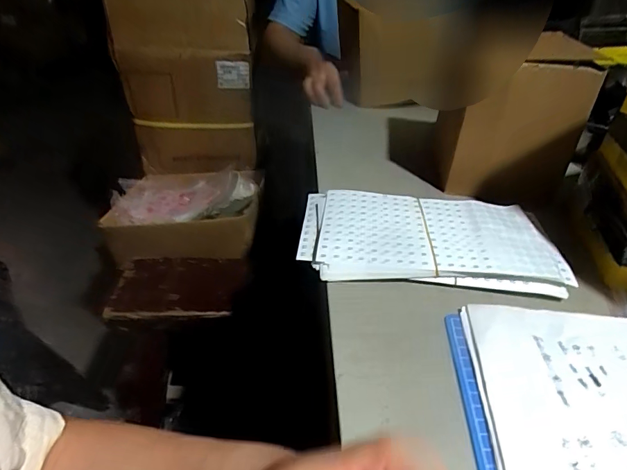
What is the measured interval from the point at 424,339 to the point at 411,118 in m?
0.482

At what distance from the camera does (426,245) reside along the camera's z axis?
39.0cm

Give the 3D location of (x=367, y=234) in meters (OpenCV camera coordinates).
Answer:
(0.053, 0.000, 0.398)

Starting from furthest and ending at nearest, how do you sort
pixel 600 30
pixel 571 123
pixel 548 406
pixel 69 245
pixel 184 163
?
pixel 69 245
pixel 184 163
pixel 600 30
pixel 571 123
pixel 548 406

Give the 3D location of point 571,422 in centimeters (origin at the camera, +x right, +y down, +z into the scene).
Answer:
(17.0, 12.4, 25.9)

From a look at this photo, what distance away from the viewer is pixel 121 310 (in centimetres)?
71.3

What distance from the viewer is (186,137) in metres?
1.050

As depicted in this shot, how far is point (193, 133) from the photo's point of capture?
1047 mm

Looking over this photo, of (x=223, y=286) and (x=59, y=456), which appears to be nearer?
(x=59, y=456)

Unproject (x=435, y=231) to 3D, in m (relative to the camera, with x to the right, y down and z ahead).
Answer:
(0.122, -0.004, 0.404)

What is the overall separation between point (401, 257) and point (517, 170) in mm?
229

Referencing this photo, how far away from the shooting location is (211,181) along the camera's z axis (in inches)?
40.83

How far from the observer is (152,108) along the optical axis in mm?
986

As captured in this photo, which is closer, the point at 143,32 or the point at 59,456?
the point at 59,456

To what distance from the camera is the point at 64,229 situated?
1.897 metres

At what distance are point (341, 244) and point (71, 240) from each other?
6.002 ft

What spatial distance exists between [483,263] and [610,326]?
4.48 inches

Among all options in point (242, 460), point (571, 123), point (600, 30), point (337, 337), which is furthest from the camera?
point (600, 30)

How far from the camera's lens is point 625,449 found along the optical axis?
0.245 metres

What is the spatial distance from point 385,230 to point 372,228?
0.013 meters

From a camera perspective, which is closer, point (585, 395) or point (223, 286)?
point (585, 395)

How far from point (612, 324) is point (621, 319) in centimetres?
1.3

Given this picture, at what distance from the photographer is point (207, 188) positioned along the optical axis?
1016 mm
